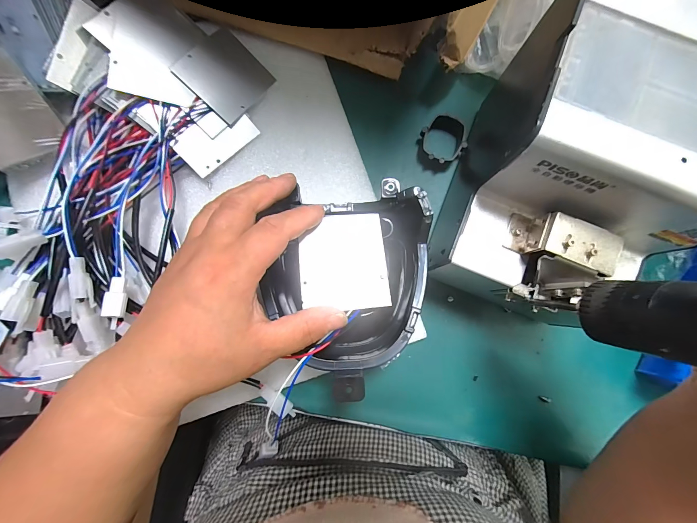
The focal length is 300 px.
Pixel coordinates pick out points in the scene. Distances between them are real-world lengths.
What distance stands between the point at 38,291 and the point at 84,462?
141mm

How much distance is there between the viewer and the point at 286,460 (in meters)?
0.259

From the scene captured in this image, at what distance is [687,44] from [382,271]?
0.198 meters

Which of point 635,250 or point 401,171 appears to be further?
point 401,171

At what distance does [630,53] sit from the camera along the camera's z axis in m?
0.151

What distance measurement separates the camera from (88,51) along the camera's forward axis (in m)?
0.244

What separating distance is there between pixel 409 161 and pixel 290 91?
0.433 ft

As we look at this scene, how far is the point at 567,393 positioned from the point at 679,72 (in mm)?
240

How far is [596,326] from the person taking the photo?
0.494 feet

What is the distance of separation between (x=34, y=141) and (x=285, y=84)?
0.785 ft

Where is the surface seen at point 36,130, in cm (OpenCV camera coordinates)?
(-30.5, -12.8, 29.7)

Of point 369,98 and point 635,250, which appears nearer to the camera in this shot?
point 635,250

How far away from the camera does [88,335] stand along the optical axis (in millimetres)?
229

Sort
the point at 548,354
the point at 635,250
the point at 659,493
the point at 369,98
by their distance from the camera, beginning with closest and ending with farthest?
1. the point at 659,493
2. the point at 635,250
3. the point at 548,354
4. the point at 369,98

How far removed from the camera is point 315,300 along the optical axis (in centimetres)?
20.9

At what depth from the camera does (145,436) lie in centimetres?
16.5

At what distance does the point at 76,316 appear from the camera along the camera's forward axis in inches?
8.88

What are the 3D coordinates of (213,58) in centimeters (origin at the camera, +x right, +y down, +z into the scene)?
(-11.9, -17.8, 26.7)

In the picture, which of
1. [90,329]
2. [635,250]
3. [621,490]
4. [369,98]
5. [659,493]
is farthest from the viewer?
[369,98]

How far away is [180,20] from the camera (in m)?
0.257

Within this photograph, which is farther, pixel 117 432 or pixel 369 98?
pixel 369 98

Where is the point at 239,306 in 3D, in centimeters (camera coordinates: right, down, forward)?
(-6.1, 2.5, 17.0)

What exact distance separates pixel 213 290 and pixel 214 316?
1.4 cm
